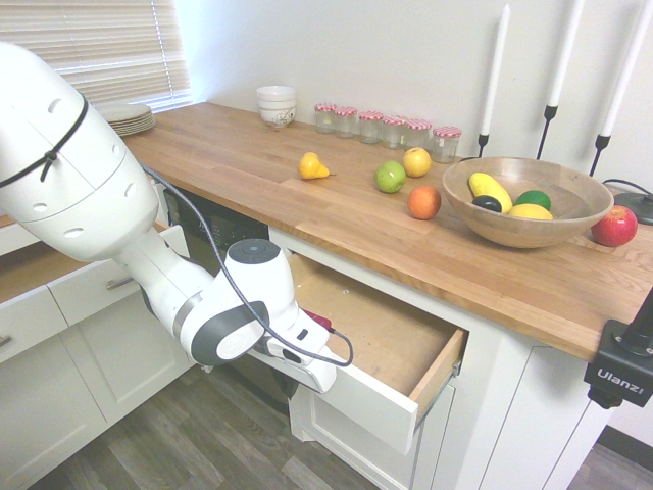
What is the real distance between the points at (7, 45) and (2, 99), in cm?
4.8
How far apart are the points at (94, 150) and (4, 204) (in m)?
0.08
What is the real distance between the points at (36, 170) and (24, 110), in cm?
4.1
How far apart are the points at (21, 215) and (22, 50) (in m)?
0.12
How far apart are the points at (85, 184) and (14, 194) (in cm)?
4.6
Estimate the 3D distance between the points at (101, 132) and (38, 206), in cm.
7.4
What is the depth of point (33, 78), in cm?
27.4
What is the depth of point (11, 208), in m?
0.30
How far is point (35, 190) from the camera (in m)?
0.29
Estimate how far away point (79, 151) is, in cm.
29.8
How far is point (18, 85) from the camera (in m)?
0.27
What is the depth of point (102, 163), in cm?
31.4
